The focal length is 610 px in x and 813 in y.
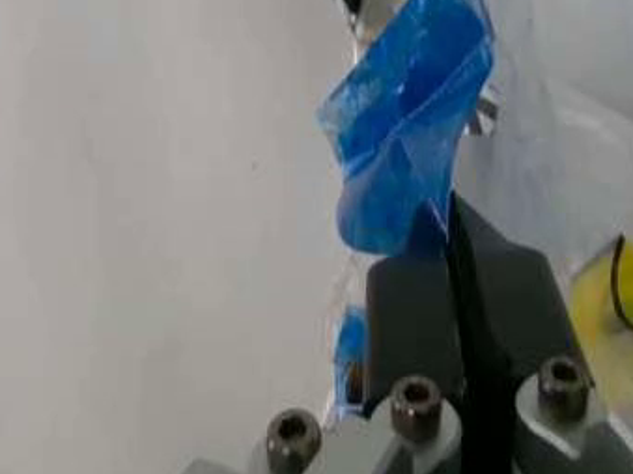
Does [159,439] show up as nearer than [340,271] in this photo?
No

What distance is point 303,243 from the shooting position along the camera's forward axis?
16.79 inches

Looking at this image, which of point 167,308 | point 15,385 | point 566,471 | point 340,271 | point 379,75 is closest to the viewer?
point 566,471

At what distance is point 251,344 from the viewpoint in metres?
0.471

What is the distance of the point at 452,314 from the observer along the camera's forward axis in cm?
11.1

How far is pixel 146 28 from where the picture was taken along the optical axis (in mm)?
481

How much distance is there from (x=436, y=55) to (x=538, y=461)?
0.263ft

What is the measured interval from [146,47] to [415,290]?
413mm

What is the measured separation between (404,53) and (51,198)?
0.514 m

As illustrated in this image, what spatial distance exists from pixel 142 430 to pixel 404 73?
1.576ft

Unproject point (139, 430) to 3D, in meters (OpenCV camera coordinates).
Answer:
(-0.158, 0.131, 0.568)

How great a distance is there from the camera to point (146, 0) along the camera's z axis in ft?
1.563

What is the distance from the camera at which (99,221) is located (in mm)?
551

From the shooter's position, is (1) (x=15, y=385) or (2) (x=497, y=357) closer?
(2) (x=497, y=357)

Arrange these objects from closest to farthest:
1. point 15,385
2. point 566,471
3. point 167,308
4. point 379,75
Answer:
point 566,471 < point 379,75 < point 167,308 < point 15,385

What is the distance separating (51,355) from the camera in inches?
24.76

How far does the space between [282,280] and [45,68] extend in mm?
279

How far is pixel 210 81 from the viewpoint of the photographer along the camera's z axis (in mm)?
453

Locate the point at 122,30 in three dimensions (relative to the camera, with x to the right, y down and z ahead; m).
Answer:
(-0.152, -0.123, 0.498)

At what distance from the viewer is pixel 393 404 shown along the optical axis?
0.090m

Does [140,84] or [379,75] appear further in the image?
[140,84]

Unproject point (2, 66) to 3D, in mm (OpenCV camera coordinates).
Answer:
(-291, -120, 597)
